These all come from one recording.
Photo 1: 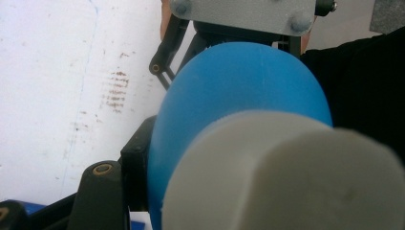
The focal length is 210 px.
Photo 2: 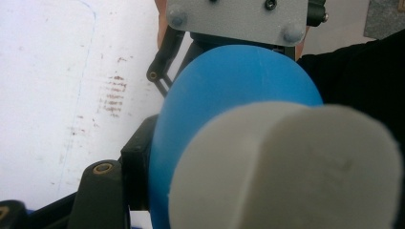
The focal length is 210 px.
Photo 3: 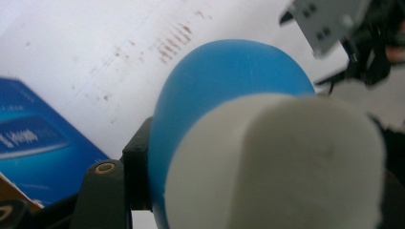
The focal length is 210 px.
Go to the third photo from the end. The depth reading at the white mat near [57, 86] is 0.364 metres.
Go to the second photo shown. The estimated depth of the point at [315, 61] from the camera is 0.431 metres.
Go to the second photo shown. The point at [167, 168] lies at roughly 0.075 metres from the camera.
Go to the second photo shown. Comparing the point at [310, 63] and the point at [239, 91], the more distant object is the point at [310, 63].
